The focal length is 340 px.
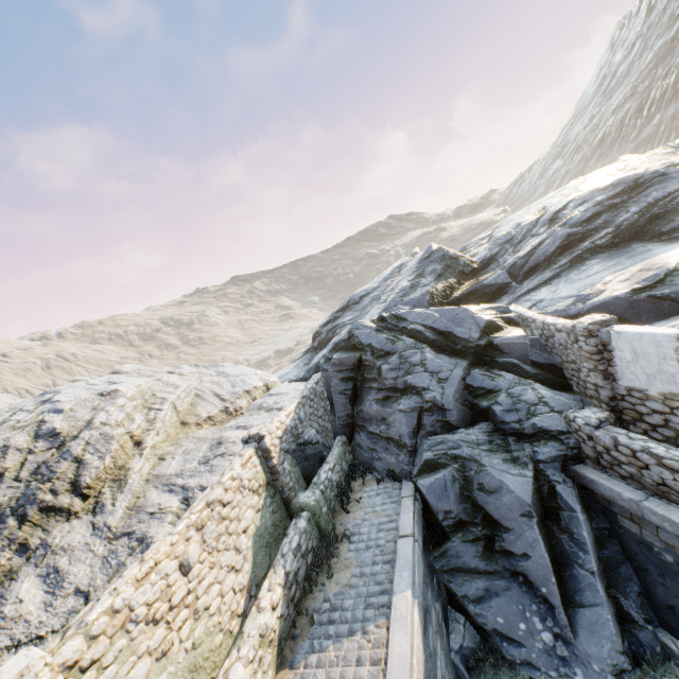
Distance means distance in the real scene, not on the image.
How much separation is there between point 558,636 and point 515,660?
3.59 feet

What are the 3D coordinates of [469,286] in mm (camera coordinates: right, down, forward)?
(6484, -2620, 16938)

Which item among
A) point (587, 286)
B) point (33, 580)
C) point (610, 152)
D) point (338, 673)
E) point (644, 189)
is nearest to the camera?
point (338, 673)

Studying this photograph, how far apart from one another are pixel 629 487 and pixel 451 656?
17.5ft

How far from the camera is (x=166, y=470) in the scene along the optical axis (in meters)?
11.0

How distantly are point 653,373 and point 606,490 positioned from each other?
2693mm

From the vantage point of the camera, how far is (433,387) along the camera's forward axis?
9828mm

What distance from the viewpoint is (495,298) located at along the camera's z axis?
16.2 metres

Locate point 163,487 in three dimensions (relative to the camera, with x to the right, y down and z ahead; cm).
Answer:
(-523, 441, 1011)

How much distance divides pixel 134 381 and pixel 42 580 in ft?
32.4

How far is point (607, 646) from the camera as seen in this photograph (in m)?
6.76

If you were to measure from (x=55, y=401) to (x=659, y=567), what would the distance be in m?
20.3

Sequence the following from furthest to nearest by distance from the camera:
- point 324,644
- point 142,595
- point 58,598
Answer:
1. point 58,598
2. point 324,644
3. point 142,595

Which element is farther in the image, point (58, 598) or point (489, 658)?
point (489, 658)

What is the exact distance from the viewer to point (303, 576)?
7691mm

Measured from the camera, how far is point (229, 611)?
6562mm

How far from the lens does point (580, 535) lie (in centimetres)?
745

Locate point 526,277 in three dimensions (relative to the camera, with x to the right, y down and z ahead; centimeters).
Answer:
(895, -296, 1622)

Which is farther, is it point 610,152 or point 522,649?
point 610,152

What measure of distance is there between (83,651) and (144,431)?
9500 millimetres

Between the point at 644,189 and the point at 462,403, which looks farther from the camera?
the point at 644,189

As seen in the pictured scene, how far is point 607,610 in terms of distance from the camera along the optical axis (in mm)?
6887

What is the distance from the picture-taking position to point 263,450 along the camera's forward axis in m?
9.08
